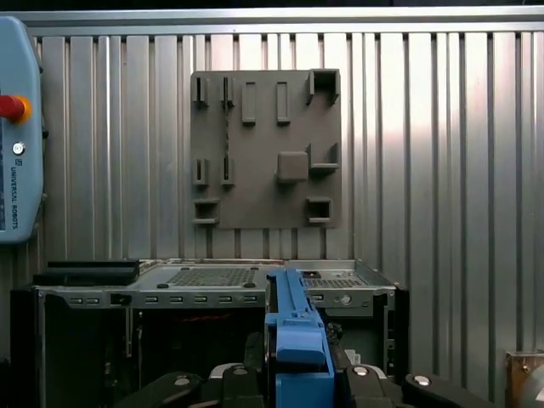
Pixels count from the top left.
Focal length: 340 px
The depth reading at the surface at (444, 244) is 465 millimetres.
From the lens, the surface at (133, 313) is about 441 millimetres away.
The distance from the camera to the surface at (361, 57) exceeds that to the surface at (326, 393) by 347 millimetres.
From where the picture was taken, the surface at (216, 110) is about 457 millimetres away.
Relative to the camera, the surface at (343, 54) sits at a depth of 464 millimetres.
